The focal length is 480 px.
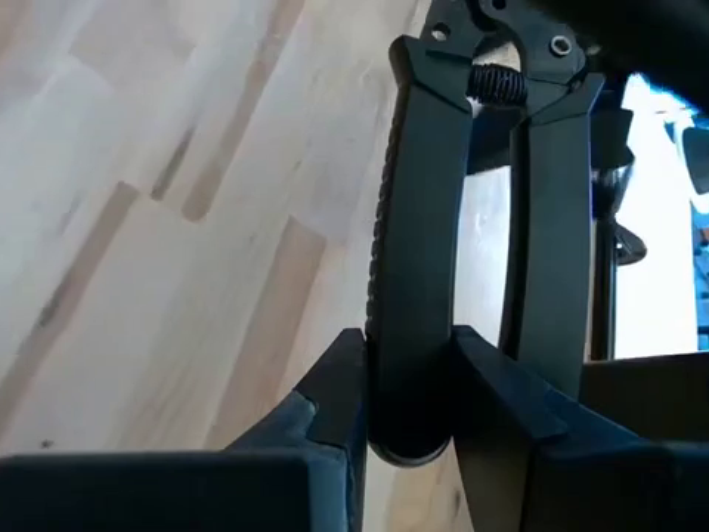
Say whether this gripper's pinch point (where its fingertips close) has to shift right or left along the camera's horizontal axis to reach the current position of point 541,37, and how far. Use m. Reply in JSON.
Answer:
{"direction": "right", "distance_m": 0.034}

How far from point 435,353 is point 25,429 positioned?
17.0cm

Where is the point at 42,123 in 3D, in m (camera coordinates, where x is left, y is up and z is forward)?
(0.132, 0.060, 0.203)

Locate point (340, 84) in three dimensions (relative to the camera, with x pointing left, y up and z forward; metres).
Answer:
(0.009, 0.125, 0.330)

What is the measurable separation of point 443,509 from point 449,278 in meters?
0.285

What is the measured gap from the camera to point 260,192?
0.271 metres

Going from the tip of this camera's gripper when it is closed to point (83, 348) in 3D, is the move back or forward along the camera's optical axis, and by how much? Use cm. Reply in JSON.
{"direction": "forward", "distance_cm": 9.0}

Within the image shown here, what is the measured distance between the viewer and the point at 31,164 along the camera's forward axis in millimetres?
198

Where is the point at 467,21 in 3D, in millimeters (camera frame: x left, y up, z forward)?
(-28, 60, 116)

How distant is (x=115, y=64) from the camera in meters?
0.229

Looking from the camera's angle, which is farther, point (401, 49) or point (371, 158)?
point (371, 158)

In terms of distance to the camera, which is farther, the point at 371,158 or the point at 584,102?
the point at 371,158

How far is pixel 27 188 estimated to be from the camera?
0.641ft

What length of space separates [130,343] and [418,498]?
0.211m

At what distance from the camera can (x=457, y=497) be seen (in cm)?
33.8

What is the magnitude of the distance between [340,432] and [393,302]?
0.126 ft

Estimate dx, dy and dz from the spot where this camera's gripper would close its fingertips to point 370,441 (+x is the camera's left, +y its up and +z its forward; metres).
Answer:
(0.010, -0.015, -0.017)

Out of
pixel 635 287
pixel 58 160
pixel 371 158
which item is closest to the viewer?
pixel 58 160

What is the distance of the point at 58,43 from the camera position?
0.698 ft

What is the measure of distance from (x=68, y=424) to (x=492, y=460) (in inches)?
7.20

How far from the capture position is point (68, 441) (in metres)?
0.190

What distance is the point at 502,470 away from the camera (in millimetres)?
68

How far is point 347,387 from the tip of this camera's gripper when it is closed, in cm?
3.6

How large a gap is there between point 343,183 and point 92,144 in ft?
0.490

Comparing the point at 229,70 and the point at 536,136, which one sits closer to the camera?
the point at 536,136

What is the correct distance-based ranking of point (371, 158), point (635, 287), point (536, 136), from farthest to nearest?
point (635, 287) → point (371, 158) → point (536, 136)

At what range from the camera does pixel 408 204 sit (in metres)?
0.102
